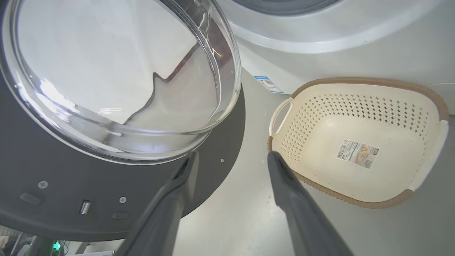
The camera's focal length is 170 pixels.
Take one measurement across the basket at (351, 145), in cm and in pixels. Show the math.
Physical span ≈ 24.9 cm
Endpoints: (331, 195), (379, 78)
Span in the image = √((379 - 331)² + (195 - 78)²) = 126 px
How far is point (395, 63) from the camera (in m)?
0.283
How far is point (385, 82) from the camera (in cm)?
32.3
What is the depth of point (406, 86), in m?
0.296
